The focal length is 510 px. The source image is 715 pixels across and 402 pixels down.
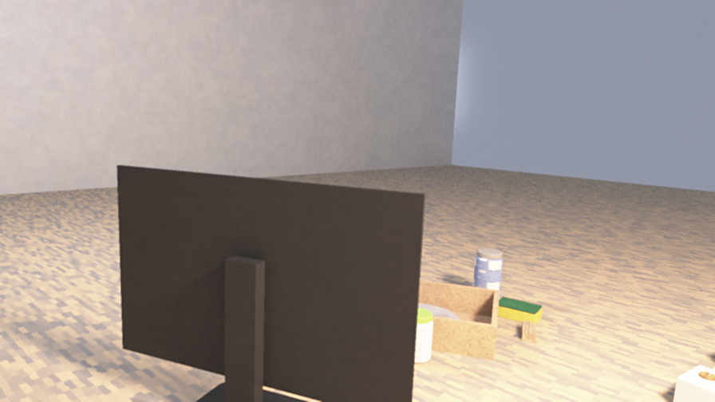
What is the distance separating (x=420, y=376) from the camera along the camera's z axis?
39.81 inches

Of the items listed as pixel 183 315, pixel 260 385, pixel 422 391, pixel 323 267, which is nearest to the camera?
pixel 323 267

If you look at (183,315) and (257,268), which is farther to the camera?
(183,315)

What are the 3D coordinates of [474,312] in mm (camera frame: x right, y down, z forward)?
(310, 295, 1347)

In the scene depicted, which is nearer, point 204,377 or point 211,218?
point 211,218

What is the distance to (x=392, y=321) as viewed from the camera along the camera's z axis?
0.714m

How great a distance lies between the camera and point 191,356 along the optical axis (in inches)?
33.90

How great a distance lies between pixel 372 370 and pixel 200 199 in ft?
1.231

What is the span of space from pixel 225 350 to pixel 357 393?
0.720 ft

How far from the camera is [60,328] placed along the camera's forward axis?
3.817ft

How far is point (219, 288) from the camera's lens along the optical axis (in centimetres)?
82.1

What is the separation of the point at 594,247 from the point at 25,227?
241.2 centimetres

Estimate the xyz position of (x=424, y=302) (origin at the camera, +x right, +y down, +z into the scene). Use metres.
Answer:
(0.181, 0.277, 1.383)

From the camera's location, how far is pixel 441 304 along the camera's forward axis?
1369 millimetres

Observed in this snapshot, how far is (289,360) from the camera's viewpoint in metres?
0.788

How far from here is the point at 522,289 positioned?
1581 millimetres

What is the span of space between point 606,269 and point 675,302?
34.5 centimetres
